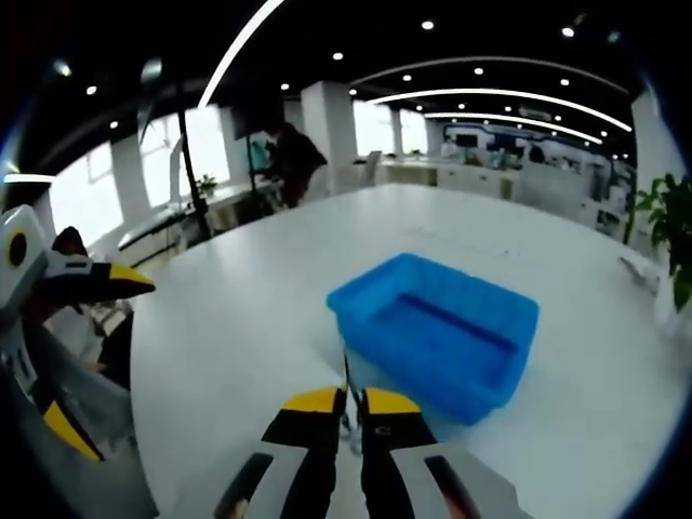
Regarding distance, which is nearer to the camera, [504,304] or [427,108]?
[504,304]

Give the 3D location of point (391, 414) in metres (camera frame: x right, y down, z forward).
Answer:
(0.016, 0.054, 0.076)

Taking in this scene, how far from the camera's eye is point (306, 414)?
73 millimetres

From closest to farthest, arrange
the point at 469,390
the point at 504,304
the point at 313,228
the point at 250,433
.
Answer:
the point at 469,390 < the point at 250,433 < the point at 504,304 < the point at 313,228

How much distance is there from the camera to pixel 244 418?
0.499 ft

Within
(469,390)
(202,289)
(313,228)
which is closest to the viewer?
(469,390)

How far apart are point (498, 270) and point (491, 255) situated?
56 mm

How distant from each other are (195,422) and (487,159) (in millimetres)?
5571

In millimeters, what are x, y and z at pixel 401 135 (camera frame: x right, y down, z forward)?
(1321, -3527, 4928)

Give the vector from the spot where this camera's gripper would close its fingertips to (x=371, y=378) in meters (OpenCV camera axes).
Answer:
(0.015, 0.030, 0.061)

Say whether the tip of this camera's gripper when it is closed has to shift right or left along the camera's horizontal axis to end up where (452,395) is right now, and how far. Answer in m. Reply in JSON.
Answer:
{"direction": "right", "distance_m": 0.069}

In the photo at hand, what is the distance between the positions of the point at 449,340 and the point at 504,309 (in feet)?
0.216

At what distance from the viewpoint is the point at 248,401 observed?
0.168m

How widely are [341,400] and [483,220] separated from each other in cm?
61.6

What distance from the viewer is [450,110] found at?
437.2 cm

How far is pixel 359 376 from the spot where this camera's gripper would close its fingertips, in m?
0.071

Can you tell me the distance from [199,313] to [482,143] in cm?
592.6

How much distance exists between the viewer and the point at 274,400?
17.1 cm

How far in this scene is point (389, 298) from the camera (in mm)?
267

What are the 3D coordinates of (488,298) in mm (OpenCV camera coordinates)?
(142, 25, 203)

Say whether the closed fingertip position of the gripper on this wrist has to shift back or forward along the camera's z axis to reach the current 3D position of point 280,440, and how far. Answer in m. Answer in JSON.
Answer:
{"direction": "back", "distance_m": 0.070}

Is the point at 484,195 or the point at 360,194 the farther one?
the point at 484,195

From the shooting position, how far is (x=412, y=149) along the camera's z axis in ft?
16.911

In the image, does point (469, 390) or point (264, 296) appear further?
point (264, 296)

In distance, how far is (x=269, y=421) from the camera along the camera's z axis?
0.153 meters

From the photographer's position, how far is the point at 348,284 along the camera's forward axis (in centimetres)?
22.3

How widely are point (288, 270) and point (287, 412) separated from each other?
0.320m
